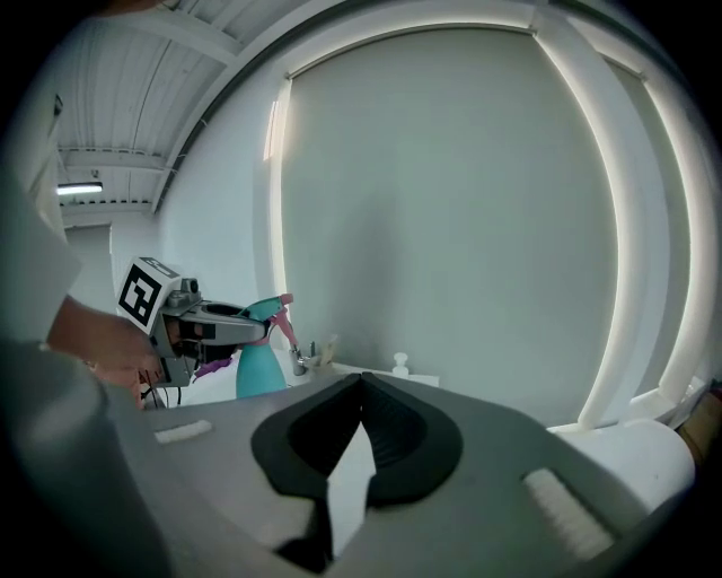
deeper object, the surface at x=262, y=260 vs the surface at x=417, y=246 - The surface at x=262, y=260.
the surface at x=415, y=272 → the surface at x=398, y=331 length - 24.2 centimetres.
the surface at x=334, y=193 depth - 66.3 centimetres.
